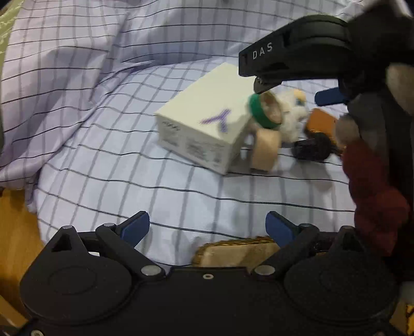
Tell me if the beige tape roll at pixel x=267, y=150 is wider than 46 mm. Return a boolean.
False
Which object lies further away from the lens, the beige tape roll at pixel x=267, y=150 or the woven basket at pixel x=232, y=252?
The beige tape roll.
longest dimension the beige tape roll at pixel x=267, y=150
4.6 cm.
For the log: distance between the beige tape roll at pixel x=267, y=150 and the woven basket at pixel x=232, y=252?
10.8 cm.
